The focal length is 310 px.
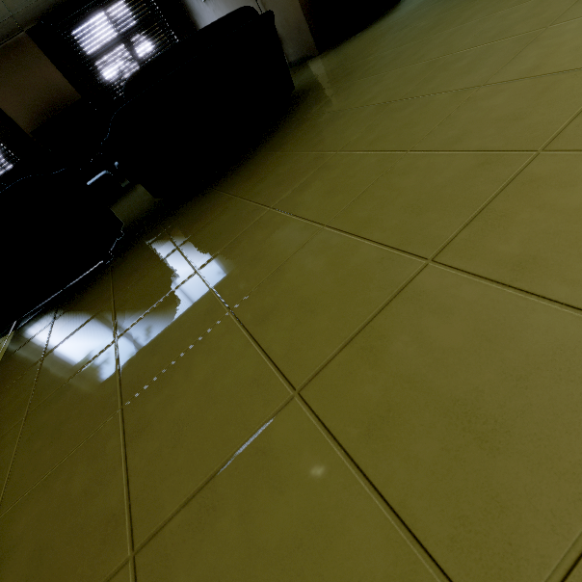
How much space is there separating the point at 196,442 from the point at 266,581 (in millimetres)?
367

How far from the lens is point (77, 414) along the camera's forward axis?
47.6 inches

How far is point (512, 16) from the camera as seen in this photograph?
177 cm

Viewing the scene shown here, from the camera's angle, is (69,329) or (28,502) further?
(69,329)

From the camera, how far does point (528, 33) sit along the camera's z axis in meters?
1.51

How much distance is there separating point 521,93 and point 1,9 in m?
7.46

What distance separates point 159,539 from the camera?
2.25 ft

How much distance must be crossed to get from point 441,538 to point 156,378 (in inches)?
37.8

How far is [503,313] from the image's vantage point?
0.64m

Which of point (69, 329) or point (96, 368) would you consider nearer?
point (96, 368)

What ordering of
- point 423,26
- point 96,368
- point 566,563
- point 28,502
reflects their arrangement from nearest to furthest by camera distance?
point 566,563
point 28,502
point 96,368
point 423,26

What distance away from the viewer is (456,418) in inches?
21.7

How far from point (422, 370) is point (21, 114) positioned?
8.75 meters

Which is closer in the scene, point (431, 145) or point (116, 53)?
point (431, 145)

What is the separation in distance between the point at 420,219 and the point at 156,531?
1086 millimetres

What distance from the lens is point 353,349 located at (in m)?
0.77

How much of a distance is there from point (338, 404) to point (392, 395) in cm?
12

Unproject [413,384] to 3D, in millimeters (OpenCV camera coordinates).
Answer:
(254, 194, 631)

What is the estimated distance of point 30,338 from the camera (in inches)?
86.8

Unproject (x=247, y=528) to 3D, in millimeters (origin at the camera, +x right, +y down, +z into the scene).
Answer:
(-86, 467, 608)

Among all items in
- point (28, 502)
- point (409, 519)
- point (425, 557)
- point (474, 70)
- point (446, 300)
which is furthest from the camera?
point (474, 70)

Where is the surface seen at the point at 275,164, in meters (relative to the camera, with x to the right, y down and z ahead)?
(-0.11, -0.87, 2.12)

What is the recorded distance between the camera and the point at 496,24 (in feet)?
5.95
